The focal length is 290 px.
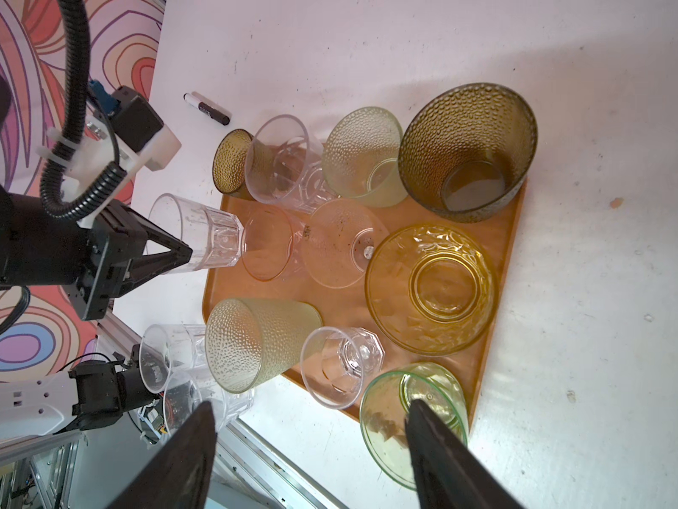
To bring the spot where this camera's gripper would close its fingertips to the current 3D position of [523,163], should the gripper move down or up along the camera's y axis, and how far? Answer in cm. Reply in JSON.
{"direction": "up", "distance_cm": 10.3}

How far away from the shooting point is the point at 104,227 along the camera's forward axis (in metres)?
0.17

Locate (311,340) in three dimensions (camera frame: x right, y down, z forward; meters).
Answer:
(-0.027, 0.074, 0.260)

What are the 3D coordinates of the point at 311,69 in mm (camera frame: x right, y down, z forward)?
(-39, -233, 381)

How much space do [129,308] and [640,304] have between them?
2.482 ft

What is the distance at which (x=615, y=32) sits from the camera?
0.789 ft

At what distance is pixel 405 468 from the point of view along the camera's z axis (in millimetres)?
219

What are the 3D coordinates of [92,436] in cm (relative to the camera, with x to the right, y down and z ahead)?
(-57.7, 39.9, 60.3)

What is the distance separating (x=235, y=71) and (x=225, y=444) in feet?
1.81

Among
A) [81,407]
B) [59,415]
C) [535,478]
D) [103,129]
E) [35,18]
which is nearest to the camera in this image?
[103,129]

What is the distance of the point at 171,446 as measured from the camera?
0.07 metres

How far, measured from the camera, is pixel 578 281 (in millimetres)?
237

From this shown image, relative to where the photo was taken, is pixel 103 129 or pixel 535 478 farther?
pixel 535 478

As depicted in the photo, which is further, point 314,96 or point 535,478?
point 314,96

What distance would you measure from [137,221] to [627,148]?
366mm

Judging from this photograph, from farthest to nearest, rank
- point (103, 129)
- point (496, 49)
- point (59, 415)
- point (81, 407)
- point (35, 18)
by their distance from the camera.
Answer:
point (35, 18) → point (81, 407) → point (59, 415) → point (496, 49) → point (103, 129)

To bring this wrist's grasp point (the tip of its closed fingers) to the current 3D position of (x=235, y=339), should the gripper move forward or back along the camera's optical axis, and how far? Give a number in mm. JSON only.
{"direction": "forward", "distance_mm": 152}

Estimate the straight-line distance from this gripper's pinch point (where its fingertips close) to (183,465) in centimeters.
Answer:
3.8

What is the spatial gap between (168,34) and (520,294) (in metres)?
0.79

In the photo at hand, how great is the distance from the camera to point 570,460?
23.0 centimetres

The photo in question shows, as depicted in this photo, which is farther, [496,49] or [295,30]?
[295,30]

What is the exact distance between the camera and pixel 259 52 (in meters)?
0.43

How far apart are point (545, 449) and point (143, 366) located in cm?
45.1

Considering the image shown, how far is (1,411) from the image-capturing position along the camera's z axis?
0.940 feet

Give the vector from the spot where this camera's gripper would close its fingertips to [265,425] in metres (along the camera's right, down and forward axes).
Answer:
(-0.086, 0.161, 0.275)

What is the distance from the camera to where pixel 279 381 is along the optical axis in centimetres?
36.3

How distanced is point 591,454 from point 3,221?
40.5cm
